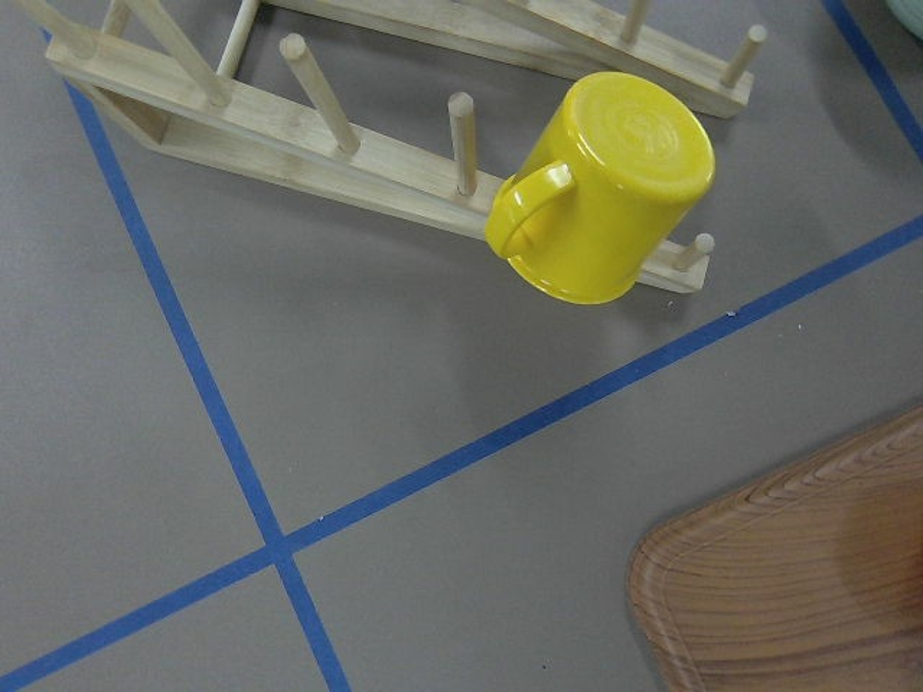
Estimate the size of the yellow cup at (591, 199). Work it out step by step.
Real size ≈ 9.3 cm
Edges: (529, 280), (671, 97)
Size in the image = √((671 − 529)² + (280 − 97)²) = 232 px
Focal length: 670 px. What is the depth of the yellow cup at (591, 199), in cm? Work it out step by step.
Distance from the camera = focal length × real size ÷ size in the image = 670 × 9.3 ÷ 232 = 26.9 cm
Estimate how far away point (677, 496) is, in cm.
34.0
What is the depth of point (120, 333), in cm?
36.2
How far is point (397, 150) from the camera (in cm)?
30.6
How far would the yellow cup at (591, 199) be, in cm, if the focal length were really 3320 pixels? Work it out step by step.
Distance from the camera = focal length × real size ÷ size in the image = 3320 × 9.3 ÷ 232 = 133.1 cm
